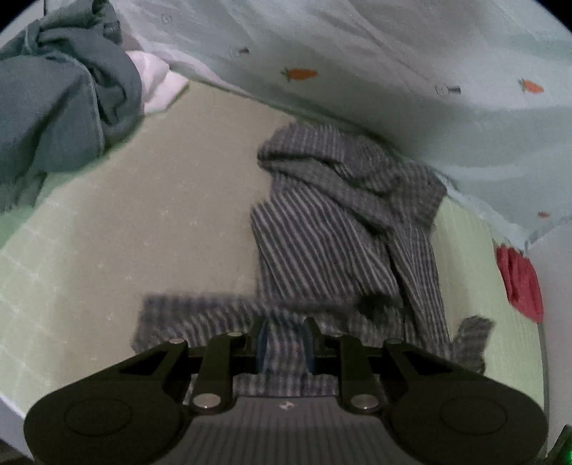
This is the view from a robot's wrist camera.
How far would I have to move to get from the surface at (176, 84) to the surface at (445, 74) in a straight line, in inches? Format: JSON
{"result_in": 20.3}
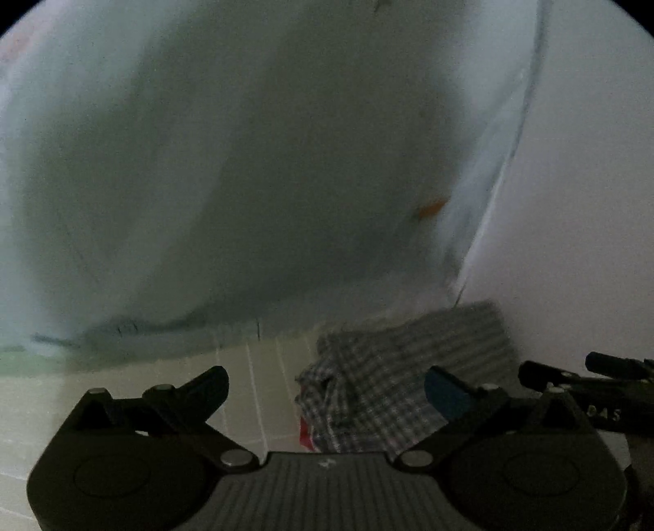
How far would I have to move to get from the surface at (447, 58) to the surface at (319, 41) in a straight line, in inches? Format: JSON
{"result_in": 5.2}
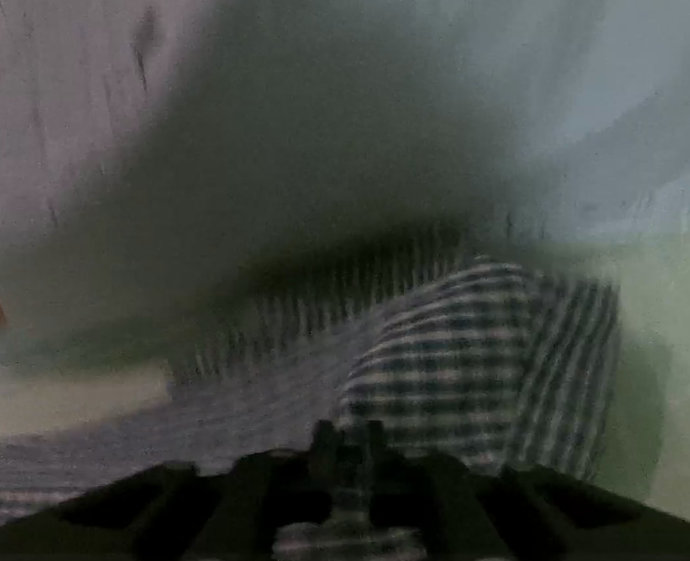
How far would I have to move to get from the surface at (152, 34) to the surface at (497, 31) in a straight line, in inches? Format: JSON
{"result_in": 6.8}
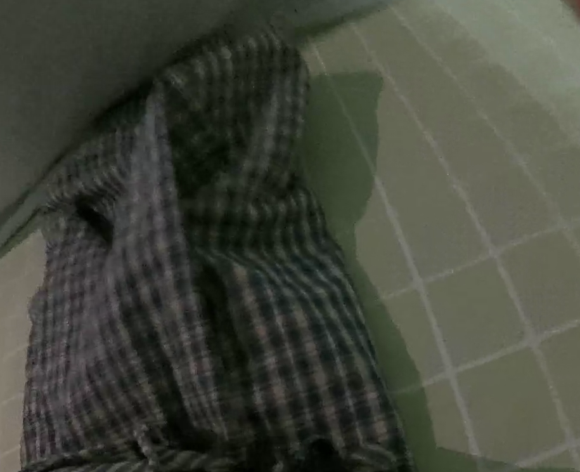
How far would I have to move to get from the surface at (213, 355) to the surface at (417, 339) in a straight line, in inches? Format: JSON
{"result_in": 3.5}
